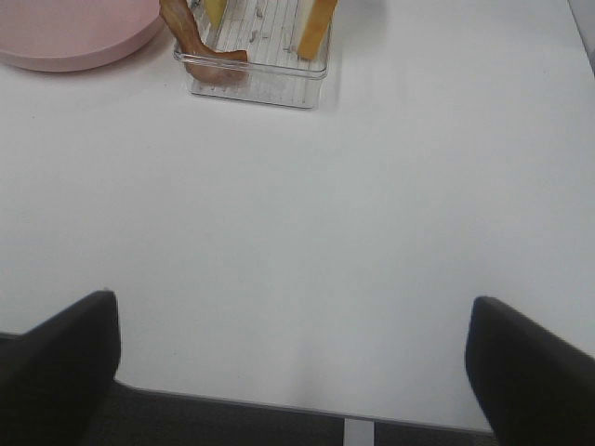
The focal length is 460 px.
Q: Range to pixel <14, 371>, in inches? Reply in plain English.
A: I'd say 3.1 in.
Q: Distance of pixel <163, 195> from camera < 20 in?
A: yep
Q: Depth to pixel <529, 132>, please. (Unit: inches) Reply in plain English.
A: Approximately 17.2 in.
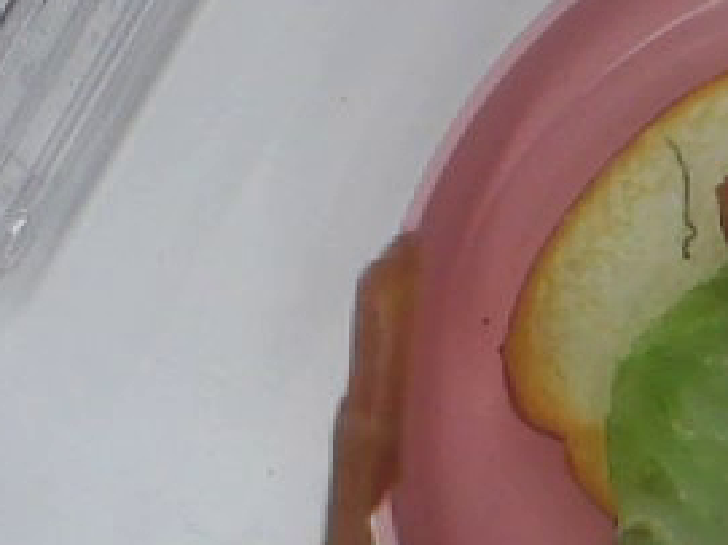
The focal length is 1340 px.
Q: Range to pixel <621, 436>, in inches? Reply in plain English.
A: I'd say 9.8 in.
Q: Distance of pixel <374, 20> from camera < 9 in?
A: nope
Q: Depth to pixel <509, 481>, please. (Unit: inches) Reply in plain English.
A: Approximately 10.5 in.
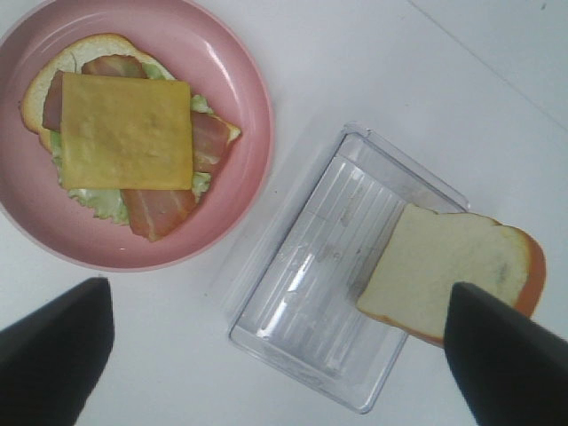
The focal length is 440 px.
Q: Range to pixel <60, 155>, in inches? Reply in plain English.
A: I'd say 12.1 in.
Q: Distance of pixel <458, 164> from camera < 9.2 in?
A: nope
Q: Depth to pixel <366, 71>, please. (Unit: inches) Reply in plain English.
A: Approximately 15.9 in.
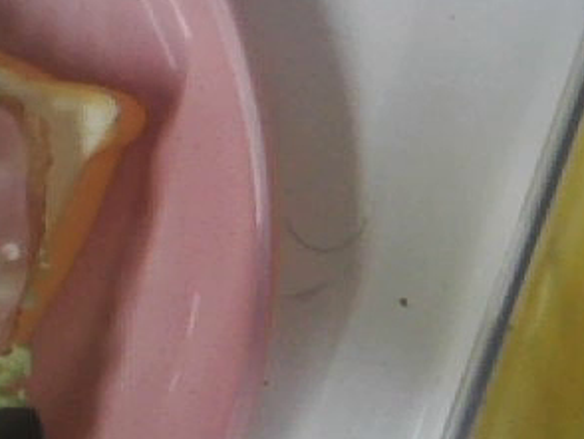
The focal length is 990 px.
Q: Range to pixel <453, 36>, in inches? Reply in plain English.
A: I'd say 7.1 in.
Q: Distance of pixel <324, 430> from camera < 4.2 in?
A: nope
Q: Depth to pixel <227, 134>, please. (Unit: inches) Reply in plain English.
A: Approximately 6.7 in.
